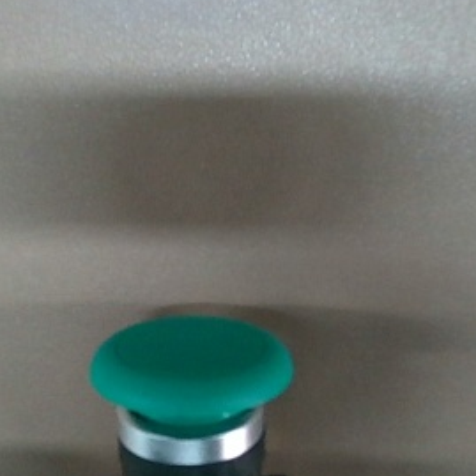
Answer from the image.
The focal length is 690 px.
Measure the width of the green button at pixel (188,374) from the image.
about 1.5 in

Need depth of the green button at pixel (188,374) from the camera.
about 5.0 in

